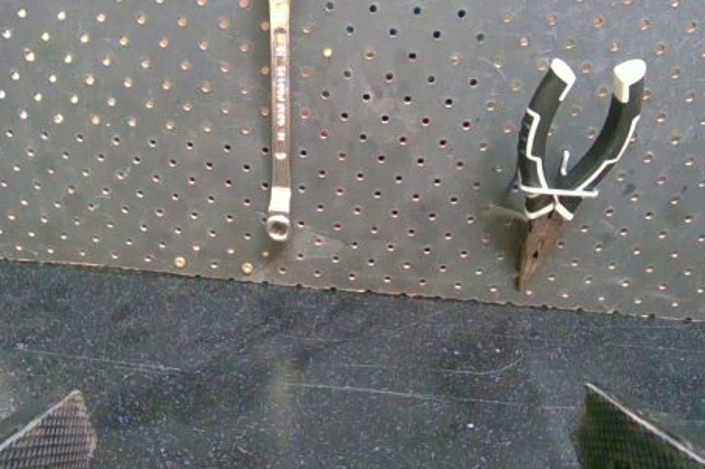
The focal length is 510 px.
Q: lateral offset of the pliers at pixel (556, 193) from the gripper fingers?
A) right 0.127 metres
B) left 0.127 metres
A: A
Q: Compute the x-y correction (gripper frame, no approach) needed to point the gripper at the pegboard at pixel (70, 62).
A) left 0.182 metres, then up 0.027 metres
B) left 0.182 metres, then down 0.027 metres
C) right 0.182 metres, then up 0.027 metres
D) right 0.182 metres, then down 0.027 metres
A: A
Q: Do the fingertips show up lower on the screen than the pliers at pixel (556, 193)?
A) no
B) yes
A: B
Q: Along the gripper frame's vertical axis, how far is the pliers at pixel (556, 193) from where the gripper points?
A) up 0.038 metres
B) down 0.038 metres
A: B
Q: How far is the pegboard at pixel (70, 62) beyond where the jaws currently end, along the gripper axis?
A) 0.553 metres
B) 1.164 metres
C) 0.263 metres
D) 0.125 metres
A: C
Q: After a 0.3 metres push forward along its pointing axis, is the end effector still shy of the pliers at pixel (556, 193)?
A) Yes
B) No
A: B
